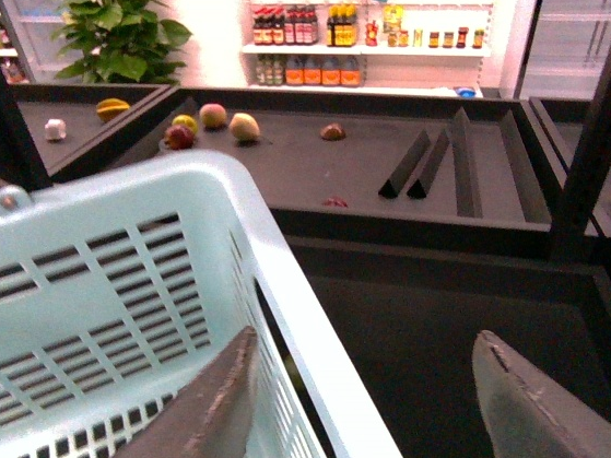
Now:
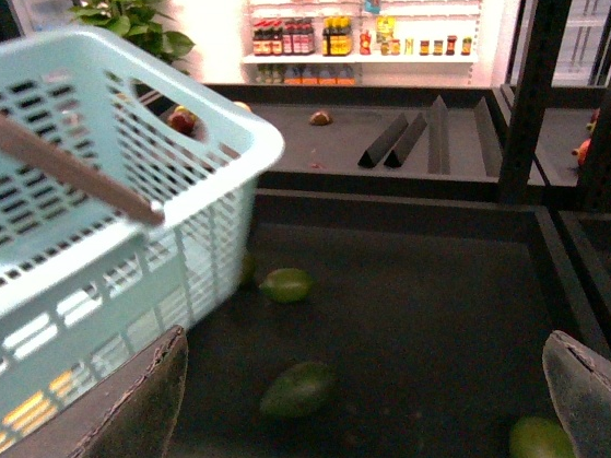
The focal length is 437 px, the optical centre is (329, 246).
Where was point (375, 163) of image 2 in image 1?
[397, 192]
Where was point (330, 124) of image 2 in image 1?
[344, 138]
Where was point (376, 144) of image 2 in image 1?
[399, 170]
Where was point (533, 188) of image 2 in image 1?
[584, 239]
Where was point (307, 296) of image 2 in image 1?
hidden
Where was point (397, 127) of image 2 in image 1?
[419, 146]
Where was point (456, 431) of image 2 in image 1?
out of view
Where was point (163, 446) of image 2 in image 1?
on the gripper
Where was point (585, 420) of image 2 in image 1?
on the gripper
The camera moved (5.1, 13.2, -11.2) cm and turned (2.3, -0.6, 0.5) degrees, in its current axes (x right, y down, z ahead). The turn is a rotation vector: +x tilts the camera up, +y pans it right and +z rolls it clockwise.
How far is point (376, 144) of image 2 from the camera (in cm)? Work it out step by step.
In image 1: (399, 170)
Lens distortion: small
Corrected for the turn = (399, 170) rotated by (-2.3, 0.6, -0.5) degrees = (403, 187)
Disparity in y = 187 - 144 = 43 px
Pixels from centre = 187 - 246 = -59 px
Depth = (focal length * move down - pixels from centre * move ahead) / disparity = (437 * 13.2 - (-59) * (-11.2)) / 43 = (5768.4 - 660.8) / 43 = 5107.6 / 43 = 118.8 cm
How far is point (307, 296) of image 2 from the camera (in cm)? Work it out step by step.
In image 1: hidden, so can't triangulate
Estimated depth ~ 72.9 cm
